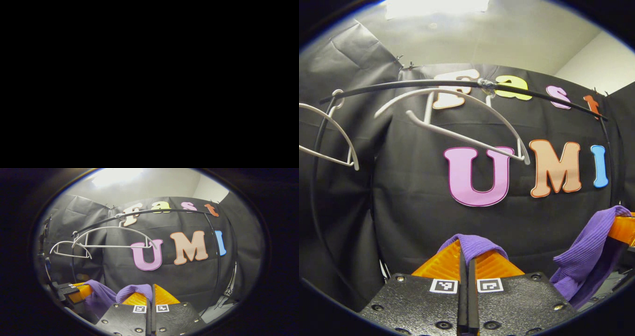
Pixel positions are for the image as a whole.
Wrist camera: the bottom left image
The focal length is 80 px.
Camera-to-purple garment at (x=136, y=289) range? Roughly is fine. Tell me briefly.
Answer: Looks like 112 millimetres.
How distant is the purple garment at (x=136, y=289) from point (x=155, y=207)? Roughly is fine. Tell me briefly.
Answer: 923 millimetres
Can you see whether point (x=155, y=207) or point (x=117, y=227) is farther from the camera? Tell me briefly.
Answer: Point (x=155, y=207) is the farther one.
How much farther off is the black rail at (x=175, y=210) than point (x=169, y=302)? Roughly is fine. Tell me briefly.
Answer: 215 millimetres, approximately.
Could you estimate how far point (x=153, y=224) is from the camera? Roughly is fine. Tell me briefly.
Answer: 665 millimetres or so.
What distance separates point (x=151, y=230) from the camera? Roughly is fine. Tell me briefly.
Answer: About 656 millimetres.
Distance of point (x=118, y=305) from the lens? Roughly is fine. Tell me briefly.
Answer: Approximately 62 millimetres.
From this vantage point, how far off is point (x=107, y=275)? Roughly is fine. Tell me briefly.
Answer: Estimated at 657 millimetres.
